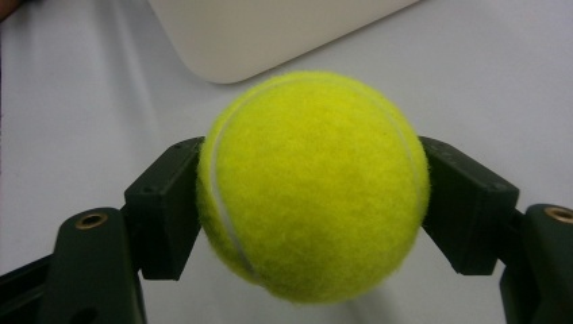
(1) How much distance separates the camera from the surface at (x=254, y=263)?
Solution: 7.4 cm.
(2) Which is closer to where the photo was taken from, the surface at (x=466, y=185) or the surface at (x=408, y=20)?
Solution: The surface at (x=466, y=185).
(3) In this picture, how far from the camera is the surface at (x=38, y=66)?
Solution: 24.0 cm.
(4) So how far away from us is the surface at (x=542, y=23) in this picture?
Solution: 21.5 cm.
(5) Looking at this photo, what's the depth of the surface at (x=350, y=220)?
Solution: 7.2 cm.
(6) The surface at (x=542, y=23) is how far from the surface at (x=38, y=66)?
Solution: 39.3 cm.
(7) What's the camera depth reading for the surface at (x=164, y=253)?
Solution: 7.2 cm.
